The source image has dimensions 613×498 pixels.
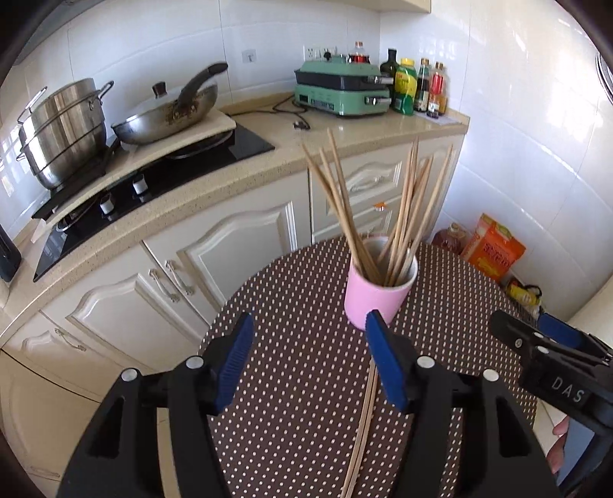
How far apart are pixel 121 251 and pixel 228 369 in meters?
0.47

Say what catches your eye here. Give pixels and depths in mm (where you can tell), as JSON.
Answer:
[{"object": "wok", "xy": [168, 114], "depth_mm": 385}, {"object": "green appliance", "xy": [340, 91], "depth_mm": 586}, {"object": "counter", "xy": [267, 157], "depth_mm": 489}, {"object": "steel pot", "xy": [61, 130]}, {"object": "pink cup", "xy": [377, 295], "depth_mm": 248}, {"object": "round brown polka-dot table", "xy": [299, 306], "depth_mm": 352}]

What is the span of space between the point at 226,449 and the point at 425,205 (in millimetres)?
1133

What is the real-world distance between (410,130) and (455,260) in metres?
0.46

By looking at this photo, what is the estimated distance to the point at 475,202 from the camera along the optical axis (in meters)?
0.90

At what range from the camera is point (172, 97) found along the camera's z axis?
1.264 ft

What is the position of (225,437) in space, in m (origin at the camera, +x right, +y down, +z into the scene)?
(-0.107, 0.234, 0.224)

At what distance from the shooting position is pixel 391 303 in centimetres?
26.0

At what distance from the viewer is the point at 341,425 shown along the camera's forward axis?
0.774 ft

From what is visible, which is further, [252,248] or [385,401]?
[252,248]

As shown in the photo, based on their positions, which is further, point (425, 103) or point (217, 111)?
point (425, 103)

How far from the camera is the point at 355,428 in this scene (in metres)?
0.23

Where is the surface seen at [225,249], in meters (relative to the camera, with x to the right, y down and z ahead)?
(-0.202, -0.016, 0.553)

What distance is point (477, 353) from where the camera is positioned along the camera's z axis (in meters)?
0.27

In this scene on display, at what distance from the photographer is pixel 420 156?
717mm

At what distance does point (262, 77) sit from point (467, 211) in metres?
1.12

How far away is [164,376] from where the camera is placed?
69 mm

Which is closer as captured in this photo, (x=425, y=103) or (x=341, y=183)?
(x=341, y=183)
